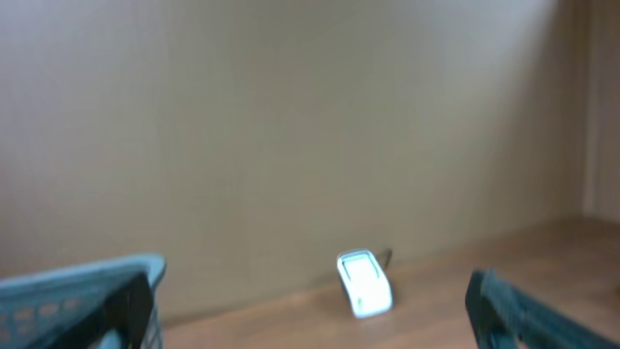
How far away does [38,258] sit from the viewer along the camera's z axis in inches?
26.03

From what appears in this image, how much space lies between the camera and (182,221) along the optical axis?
2.345 feet

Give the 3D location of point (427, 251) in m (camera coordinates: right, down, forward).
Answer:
(0.322, 0.210, 0.863)

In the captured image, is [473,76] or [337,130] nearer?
[337,130]

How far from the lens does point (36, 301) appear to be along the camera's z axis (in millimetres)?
446

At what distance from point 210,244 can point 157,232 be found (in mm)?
121

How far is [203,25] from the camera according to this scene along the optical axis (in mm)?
653

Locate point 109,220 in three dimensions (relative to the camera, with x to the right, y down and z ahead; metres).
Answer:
(-0.437, 0.099, 0.679)

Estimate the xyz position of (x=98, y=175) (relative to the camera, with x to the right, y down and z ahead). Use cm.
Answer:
(-44.8, 0.2, 65.7)

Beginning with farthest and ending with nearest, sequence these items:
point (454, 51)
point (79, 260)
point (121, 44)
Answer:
point (454, 51) → point (79, 260) → point (121, 44)

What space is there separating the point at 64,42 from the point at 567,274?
1145 millimetres

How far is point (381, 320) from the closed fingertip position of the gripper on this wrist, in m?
0.61

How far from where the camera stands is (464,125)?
833mm

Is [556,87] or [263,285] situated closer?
[263,285]

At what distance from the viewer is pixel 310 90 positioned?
2.380 feet

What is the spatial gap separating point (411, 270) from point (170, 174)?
621mm

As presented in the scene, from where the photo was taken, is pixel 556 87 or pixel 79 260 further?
pixel 556 87

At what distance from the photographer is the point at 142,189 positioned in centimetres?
68.2

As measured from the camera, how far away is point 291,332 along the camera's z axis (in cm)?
64.2

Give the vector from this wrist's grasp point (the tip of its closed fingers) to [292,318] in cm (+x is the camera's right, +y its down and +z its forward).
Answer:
(-4.0, 27.8, 58.6)

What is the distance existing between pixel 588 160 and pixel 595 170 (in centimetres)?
3.3

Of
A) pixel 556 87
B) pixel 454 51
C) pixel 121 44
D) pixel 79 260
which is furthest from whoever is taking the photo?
pixel 556 87

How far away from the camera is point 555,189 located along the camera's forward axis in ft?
3.10

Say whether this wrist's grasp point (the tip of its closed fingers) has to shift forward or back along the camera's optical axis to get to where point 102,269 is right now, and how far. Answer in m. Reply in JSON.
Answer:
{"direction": "forward", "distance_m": 0.354}

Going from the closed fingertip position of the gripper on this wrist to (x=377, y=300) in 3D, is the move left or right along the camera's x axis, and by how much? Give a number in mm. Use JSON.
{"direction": "right", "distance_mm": 145}

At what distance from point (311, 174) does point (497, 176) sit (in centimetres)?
54.4

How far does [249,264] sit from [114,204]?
0.33 m
